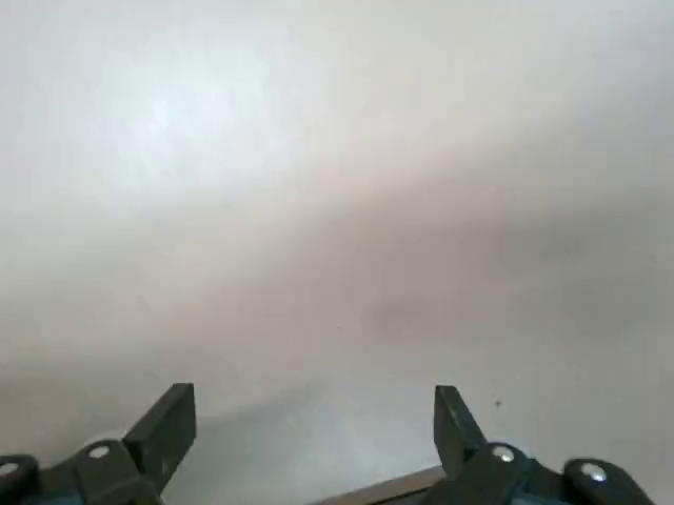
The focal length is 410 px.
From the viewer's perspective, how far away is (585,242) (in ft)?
0.809

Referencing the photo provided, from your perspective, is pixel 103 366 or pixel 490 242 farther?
pixel 103 366

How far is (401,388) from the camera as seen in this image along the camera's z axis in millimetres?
276

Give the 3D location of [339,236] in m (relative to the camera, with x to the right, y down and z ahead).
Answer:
(0.001, -0.014, 0.253)

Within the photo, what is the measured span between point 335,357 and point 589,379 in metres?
0.168

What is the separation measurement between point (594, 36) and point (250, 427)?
32.2 centimetres

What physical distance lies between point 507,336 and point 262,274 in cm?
16.2

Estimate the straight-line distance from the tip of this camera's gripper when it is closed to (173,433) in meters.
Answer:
0.054

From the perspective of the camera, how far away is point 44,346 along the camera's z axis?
11.05 inches

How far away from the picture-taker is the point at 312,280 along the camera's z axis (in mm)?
260

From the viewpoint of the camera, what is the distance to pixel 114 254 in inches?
10.33

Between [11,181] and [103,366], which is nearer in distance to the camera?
[11,181]

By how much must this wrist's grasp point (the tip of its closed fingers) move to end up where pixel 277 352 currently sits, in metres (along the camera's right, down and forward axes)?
(-0.033, 0.013, 0.117)

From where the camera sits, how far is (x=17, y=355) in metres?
0.283

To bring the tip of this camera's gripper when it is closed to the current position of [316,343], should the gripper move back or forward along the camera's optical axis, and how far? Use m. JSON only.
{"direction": "forward", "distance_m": 0.114}

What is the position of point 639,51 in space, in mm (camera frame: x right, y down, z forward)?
(164, -113, 221)

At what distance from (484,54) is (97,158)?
236 millimetres

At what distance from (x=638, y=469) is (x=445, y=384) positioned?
0.150 m

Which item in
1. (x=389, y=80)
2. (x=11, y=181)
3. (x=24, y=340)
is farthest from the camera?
(x=24, y=340)

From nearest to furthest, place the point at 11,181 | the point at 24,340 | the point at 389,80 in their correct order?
the point at 389,80 → the point at 11,181 → the point at 24,340

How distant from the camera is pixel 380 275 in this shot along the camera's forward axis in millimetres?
257

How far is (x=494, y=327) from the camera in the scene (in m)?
0.262

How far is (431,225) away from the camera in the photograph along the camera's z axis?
0.816ft

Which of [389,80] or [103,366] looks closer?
[389,80]

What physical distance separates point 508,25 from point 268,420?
0.287 metres

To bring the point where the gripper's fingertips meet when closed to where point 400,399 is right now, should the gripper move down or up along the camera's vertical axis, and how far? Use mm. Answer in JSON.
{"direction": "down", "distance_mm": 45}

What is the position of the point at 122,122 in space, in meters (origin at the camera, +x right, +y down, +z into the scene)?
(-0.129, -0.081, 0.243)
